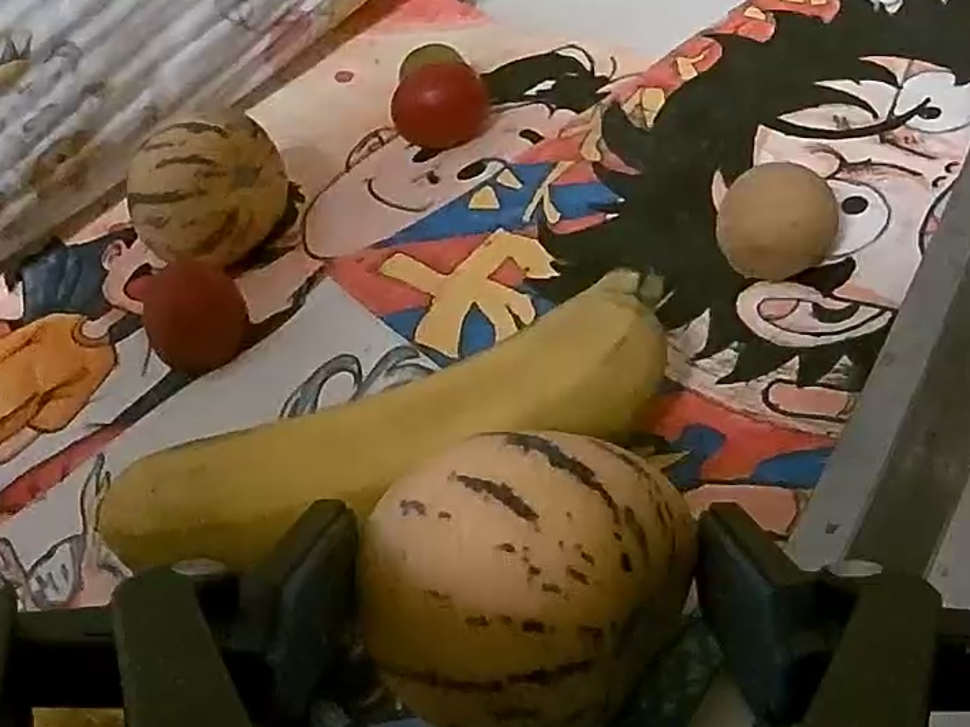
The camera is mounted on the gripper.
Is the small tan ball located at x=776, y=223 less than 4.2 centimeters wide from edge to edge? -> yes
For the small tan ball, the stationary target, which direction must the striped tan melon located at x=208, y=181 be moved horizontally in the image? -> right
